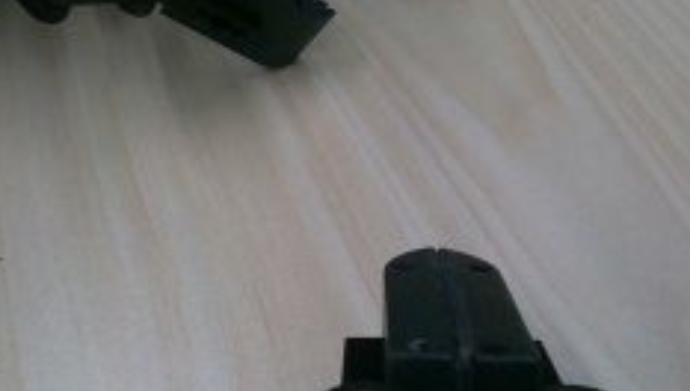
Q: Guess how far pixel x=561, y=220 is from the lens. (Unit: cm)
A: From where the picture was taken, pixel x=561, y=220 is about 15.4cm away.
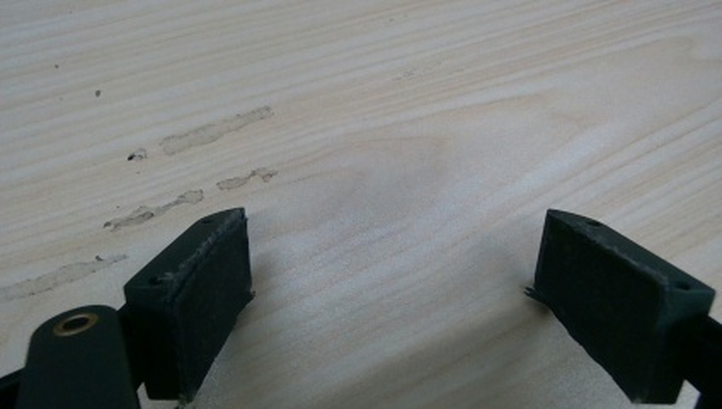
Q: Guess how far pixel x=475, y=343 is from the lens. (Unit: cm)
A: From where the picture was taken, pixel x=475, y=343 is about 10.0cm away.
